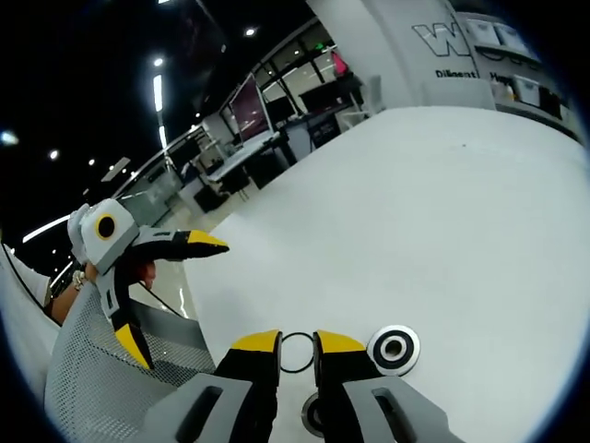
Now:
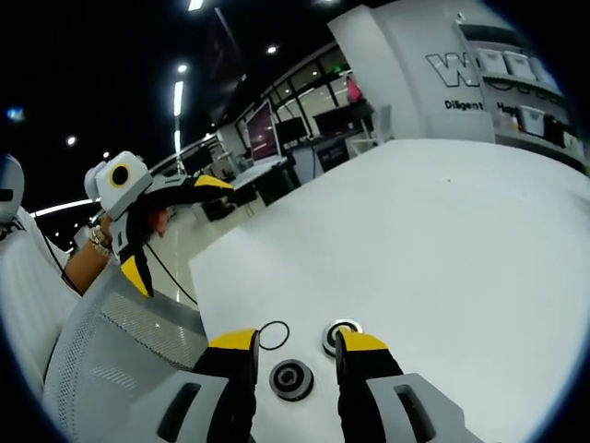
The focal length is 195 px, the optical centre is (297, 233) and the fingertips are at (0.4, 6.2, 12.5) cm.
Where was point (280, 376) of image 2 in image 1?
[316, 413]
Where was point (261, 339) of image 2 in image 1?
[282, 354]
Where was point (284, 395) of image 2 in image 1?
[318, 434]
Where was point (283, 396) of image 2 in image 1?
[317, 434]
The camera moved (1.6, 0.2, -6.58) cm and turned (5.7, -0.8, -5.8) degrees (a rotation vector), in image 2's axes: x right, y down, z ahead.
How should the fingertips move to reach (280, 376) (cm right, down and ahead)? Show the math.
Match in image 1: (316, 413)
Lens distortion: too large to triangulate
Depth by eye ≈ 15.1 cm
Right of the camera ≈ -1.7 cm
Down from the camera ≈ 13.7 cm
From the fingertips = (right, down, depth) - fingertips = (-1.7, 13.7, 15.1) - (0.4, 6.2, 12.5) = (-2.1, 7.5, 2.6) cm
If I closed now, would that point be between the fingertips? no
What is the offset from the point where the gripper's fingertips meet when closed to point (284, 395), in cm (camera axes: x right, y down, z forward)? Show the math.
Match in image 1: (318, 434)
Lens distortion: too large to triangulate
Depth by eye ≈ 13.4 cm
Right of the camera ≈ -1.2 cm
Down from the camera ≈ 14.9 cm
From the fingertips = (right, down, depth) - fingertips = (-1.2, 14.9, 13.4) - (0.4, 6.2, 12.5) = (-1.6, 8.7, 0.9) cm
If I closed now, would that point be between the fingertips? no
